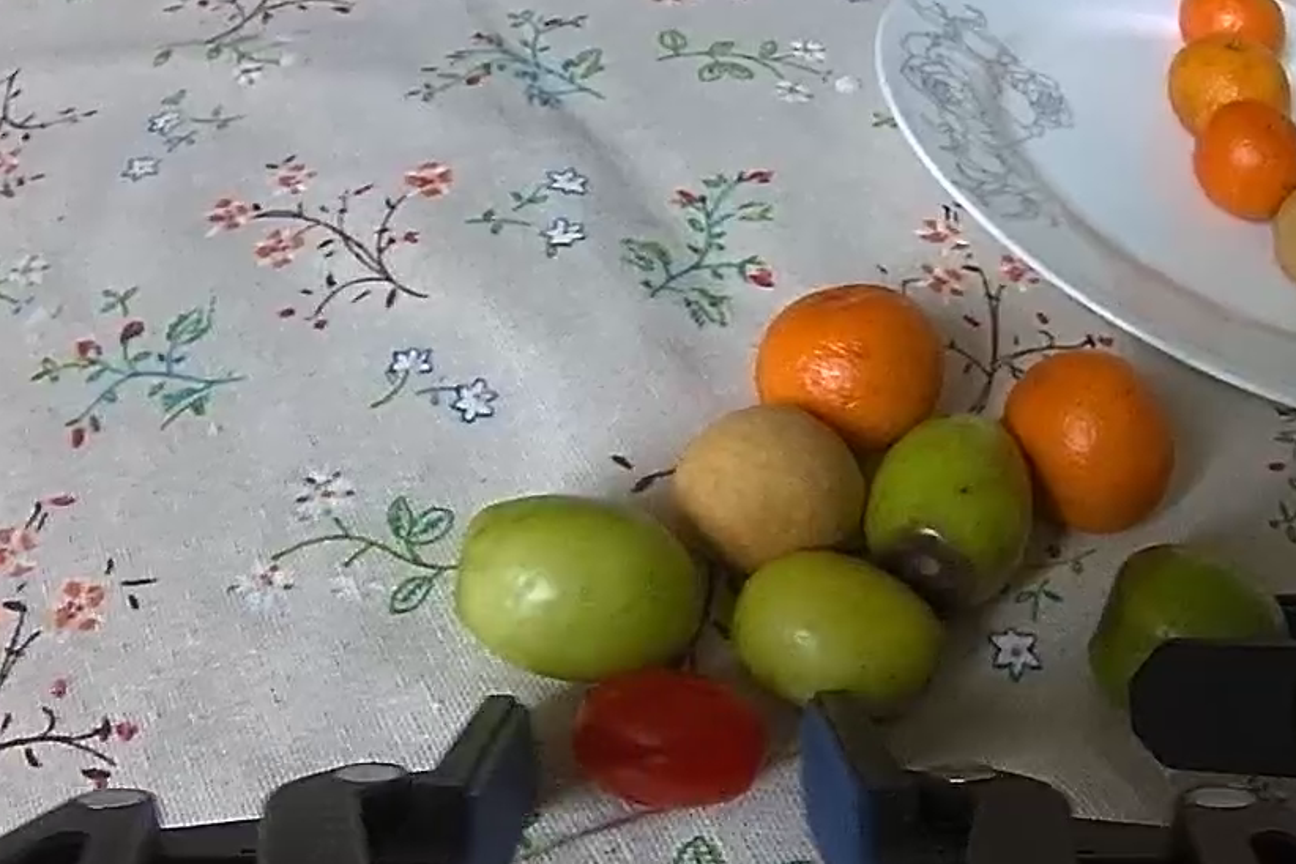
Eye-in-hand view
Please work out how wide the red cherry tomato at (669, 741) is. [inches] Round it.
about 1 in
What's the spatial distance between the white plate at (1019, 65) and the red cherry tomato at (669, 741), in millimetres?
about 224 mm
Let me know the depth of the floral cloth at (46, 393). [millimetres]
about 205 mm
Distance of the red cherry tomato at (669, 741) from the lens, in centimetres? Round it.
about 16 cm
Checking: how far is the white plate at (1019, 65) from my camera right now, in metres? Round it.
about 0.30 m
